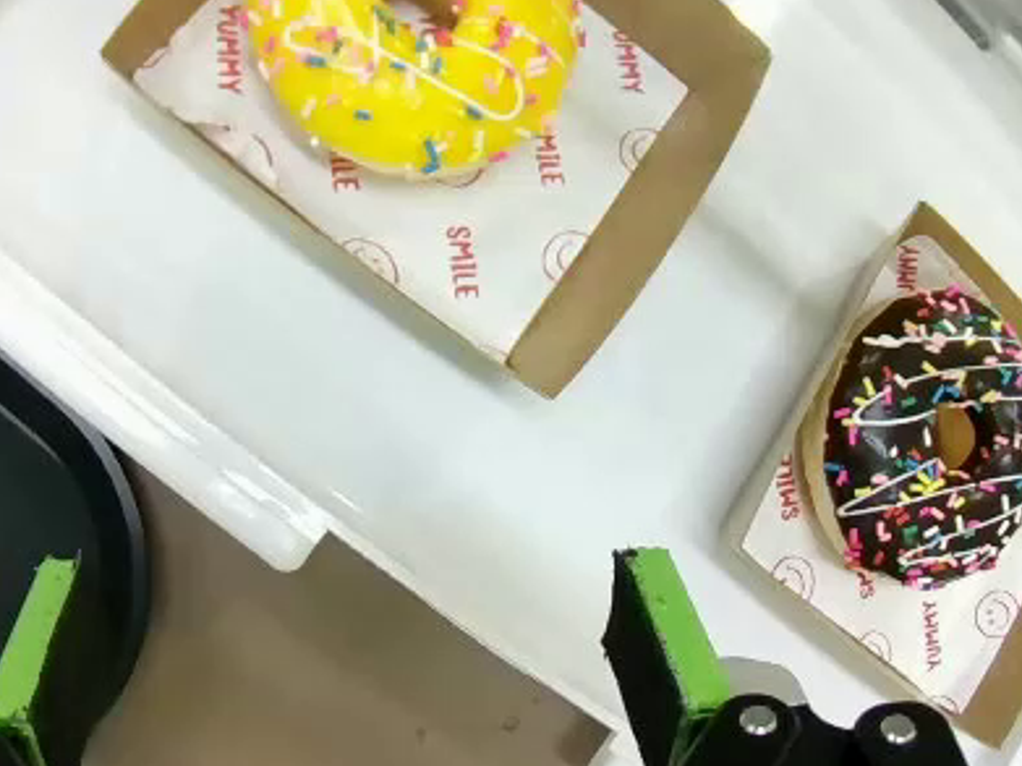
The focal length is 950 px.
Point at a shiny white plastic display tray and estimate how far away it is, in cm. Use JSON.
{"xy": [111, 254], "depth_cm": 23.5}
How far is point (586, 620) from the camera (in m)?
0.25
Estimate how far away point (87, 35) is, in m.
0.24
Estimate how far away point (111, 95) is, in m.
0.24
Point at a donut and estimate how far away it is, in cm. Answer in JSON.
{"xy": [411, 100], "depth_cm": 22.8}
